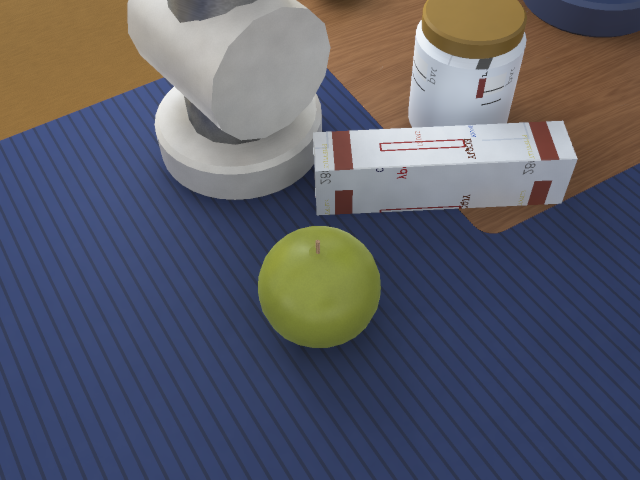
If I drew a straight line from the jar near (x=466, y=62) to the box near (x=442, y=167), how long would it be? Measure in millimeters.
approx. 76 mm
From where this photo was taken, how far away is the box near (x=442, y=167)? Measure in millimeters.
approx. 495 mm
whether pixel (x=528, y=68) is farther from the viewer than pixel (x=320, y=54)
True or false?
true
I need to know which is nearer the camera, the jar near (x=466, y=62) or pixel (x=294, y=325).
pixel (x=294, y=325)
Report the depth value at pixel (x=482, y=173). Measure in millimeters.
approx. 501 mm
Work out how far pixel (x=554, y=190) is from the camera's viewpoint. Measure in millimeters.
approx. 519 mm
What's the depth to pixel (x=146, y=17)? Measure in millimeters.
approx. 482 mm
